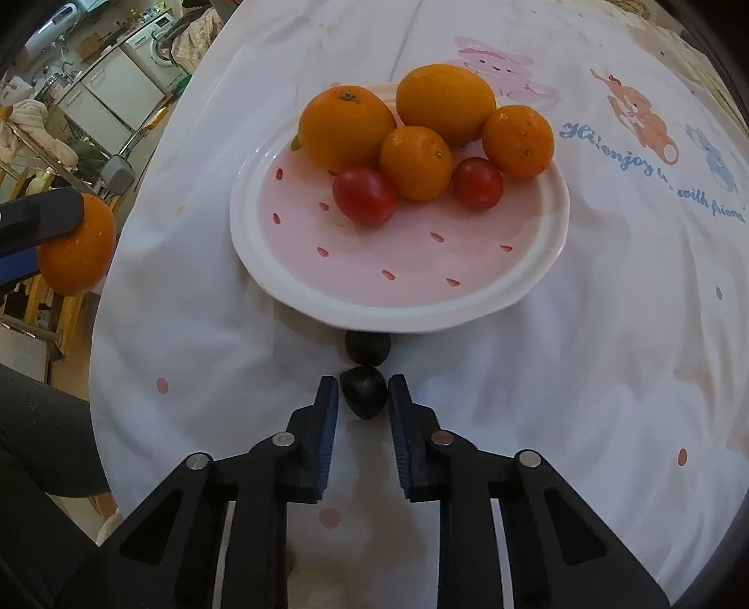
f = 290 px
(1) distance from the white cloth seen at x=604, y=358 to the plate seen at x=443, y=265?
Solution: About 4.0 in
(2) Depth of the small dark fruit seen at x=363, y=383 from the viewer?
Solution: About 4.7 in
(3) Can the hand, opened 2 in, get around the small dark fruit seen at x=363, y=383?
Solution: Yes
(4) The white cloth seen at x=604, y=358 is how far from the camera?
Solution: About 4.3 in
